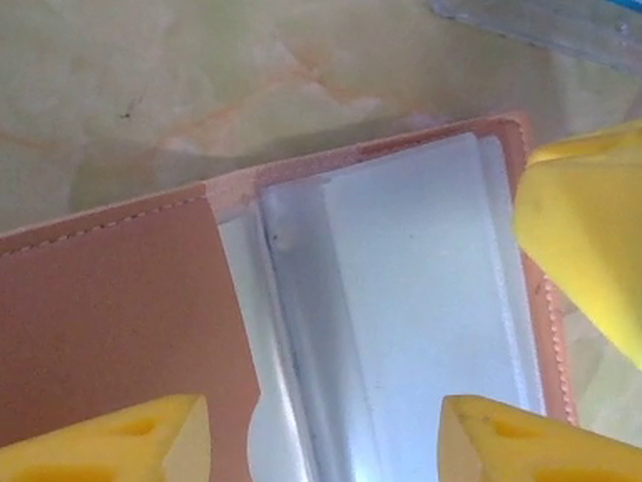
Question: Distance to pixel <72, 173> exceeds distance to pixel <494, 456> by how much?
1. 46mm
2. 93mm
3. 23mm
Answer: 1

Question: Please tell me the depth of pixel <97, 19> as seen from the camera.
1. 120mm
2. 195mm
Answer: 1

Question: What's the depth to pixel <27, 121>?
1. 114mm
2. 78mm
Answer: 1

